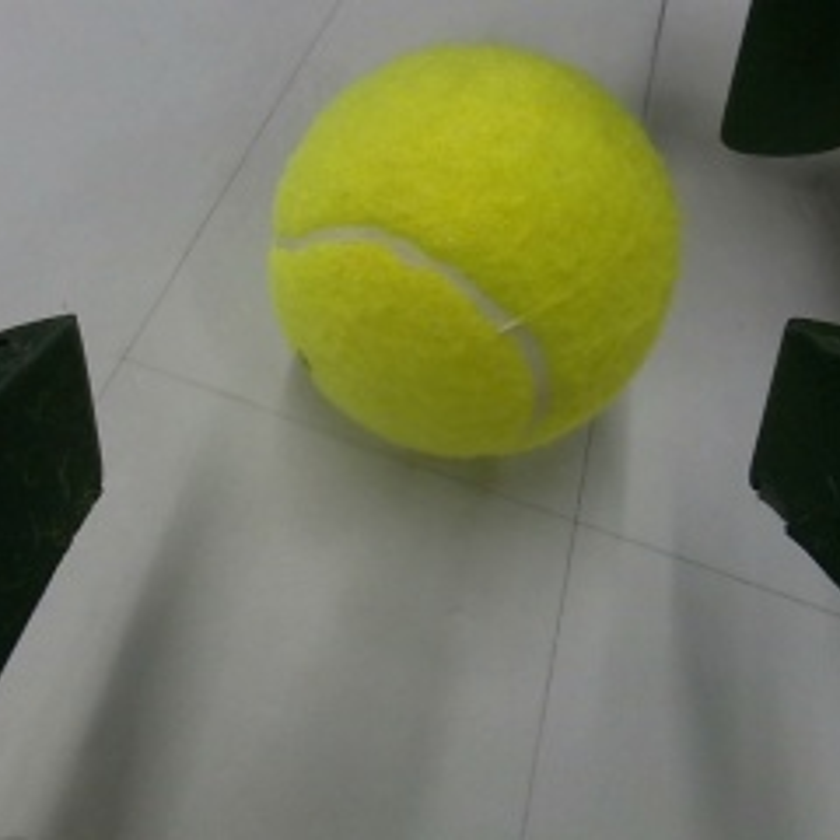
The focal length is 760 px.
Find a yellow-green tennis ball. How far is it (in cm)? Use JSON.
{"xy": [474, 253], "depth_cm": 9.9}
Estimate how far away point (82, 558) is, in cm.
12.5
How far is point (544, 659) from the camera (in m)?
0.131
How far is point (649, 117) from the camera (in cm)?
22.1
